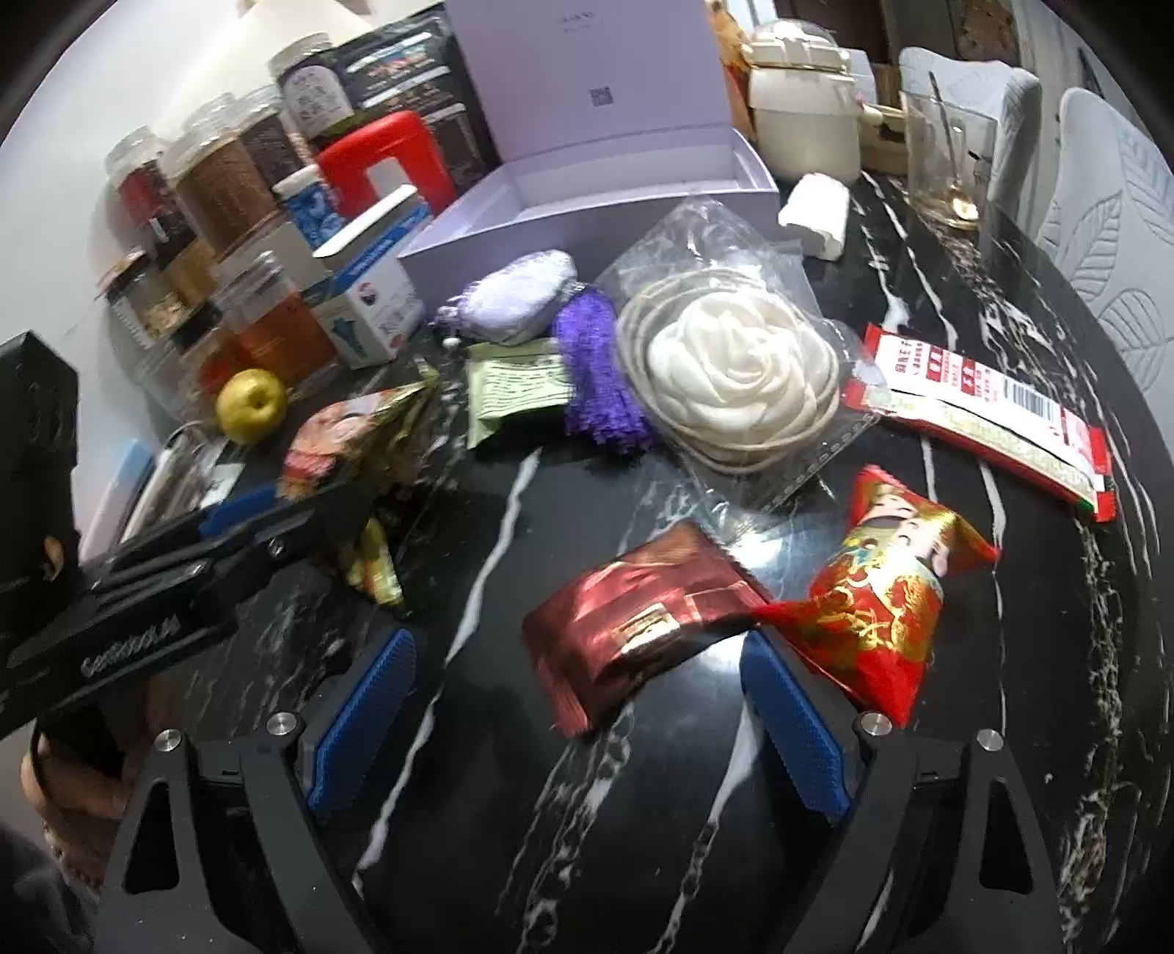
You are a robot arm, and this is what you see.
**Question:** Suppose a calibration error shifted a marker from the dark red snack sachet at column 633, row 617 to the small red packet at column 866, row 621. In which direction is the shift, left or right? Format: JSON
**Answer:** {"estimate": "right"}

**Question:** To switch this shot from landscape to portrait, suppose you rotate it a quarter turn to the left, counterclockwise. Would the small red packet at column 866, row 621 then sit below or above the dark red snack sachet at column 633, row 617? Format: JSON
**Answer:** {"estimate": "above"}

